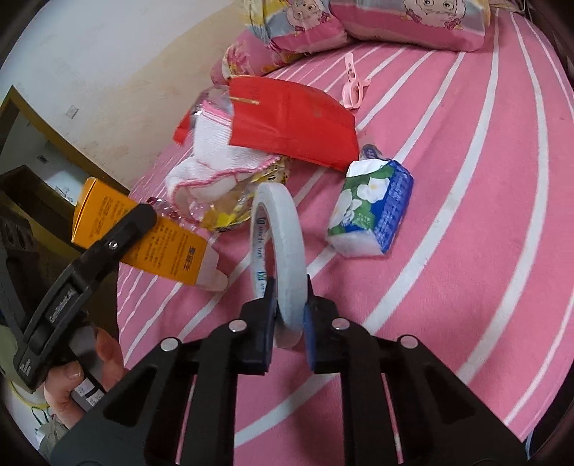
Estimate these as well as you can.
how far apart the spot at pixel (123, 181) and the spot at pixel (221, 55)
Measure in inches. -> Approximately 45.7 in.
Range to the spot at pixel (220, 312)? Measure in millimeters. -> Approximately 197 mm.
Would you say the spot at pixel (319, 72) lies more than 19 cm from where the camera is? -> Yes.
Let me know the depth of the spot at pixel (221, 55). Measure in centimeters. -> Approximately 119.2 cm.
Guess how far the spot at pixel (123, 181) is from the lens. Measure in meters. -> Approximately 1.211 m.
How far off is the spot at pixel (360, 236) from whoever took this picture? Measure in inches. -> Approximately 5.3 in.
